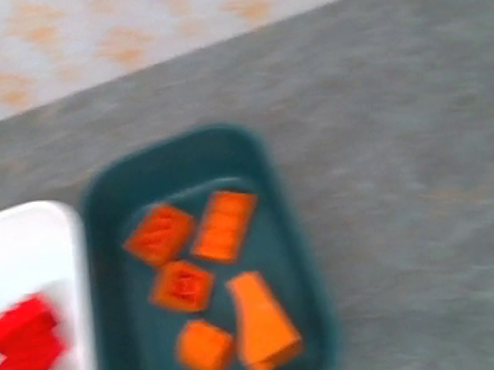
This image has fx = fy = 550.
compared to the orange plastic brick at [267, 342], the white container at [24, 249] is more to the left in this shot.
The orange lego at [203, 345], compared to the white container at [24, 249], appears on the right side in the image.
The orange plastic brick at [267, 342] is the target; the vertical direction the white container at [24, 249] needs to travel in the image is down.
